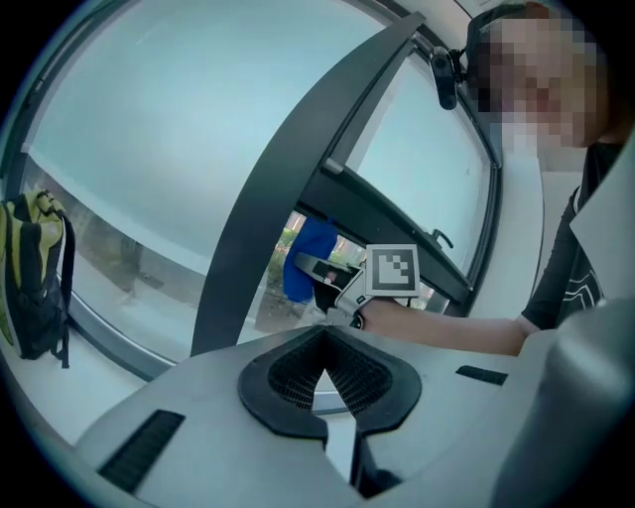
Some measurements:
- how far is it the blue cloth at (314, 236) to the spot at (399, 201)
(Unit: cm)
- Just about 30.0 centimetres.
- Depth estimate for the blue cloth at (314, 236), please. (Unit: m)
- The camera is 0.254 metres from the blue cloth at (314, 236).
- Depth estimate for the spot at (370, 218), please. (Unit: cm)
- Around 31.9 centimetres.
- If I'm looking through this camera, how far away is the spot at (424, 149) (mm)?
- About 385 millimetres.
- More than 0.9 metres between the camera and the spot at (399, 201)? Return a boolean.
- false
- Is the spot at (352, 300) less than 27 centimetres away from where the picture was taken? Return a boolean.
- true
